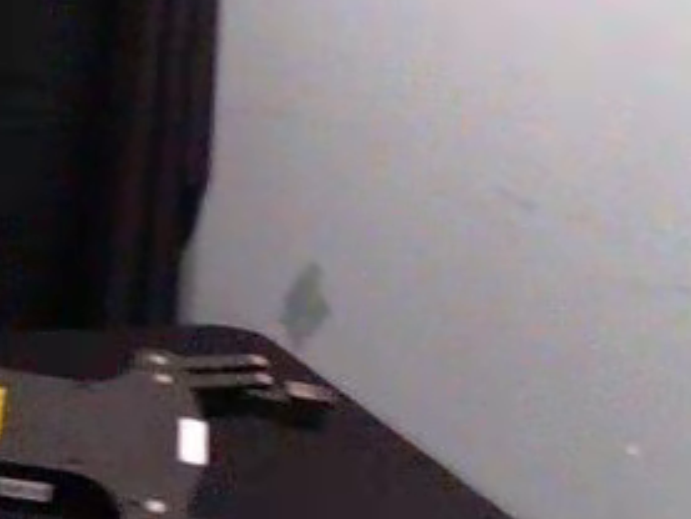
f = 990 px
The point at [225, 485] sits 58.7 centimetres from the camera.
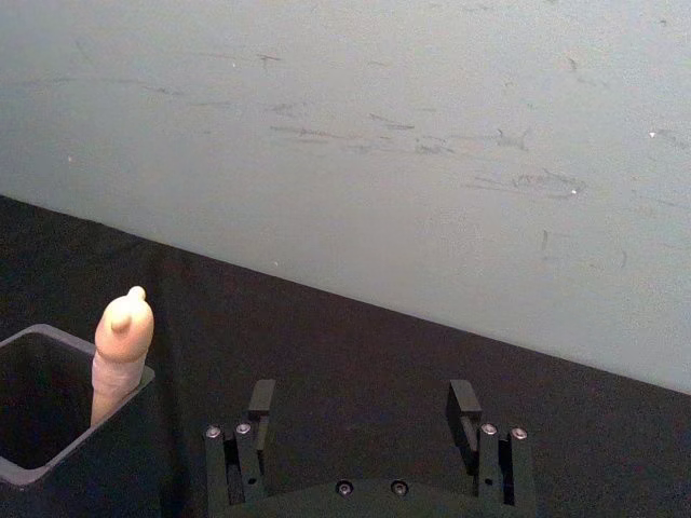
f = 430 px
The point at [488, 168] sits 35.2 centimetres from the camera.
